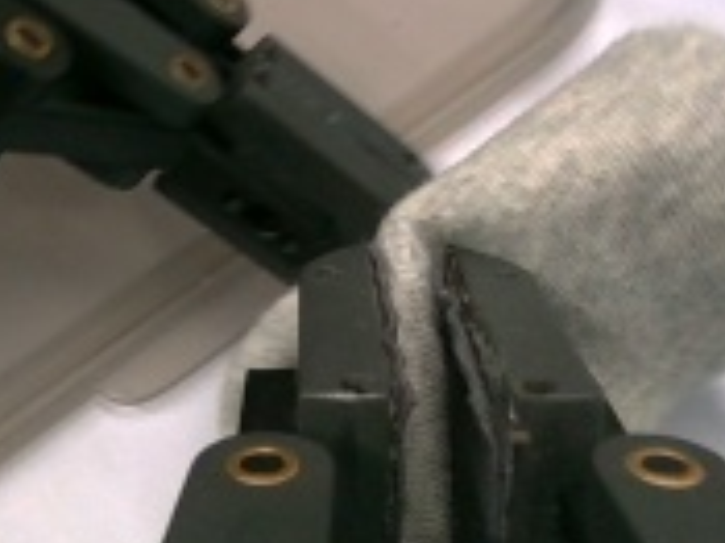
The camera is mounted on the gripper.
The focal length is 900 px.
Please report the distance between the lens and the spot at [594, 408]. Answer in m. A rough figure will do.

0.07 metres

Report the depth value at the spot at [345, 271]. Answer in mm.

89 millimetres

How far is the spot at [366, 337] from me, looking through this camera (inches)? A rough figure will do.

3 inches

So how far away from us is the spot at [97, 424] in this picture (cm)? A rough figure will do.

14 centimetres

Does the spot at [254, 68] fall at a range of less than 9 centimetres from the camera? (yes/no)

No

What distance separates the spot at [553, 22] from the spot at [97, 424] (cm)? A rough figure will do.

12 centimetres

